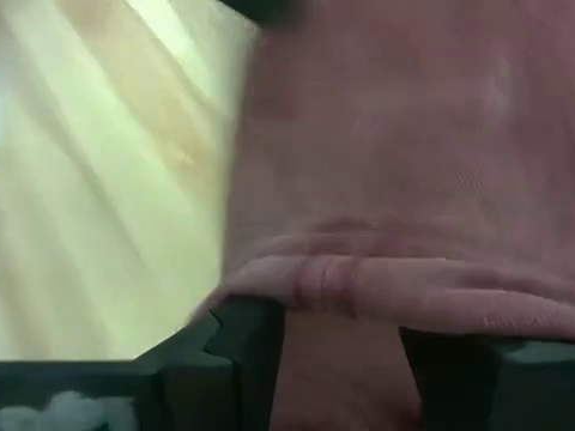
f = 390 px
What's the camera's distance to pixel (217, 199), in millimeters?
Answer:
Pixel (217, 199) sits about 202 millimeters away.
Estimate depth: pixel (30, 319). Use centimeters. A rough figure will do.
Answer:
Depth: 27 centimeters.
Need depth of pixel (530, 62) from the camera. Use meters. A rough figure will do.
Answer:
Roughly 0.13 meters.
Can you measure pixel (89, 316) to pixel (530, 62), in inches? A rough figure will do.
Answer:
Approximately 10 inches.
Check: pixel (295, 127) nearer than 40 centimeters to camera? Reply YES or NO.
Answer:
YES
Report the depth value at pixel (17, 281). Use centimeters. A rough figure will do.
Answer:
Roughly 28 centimeters from the viewpoint.
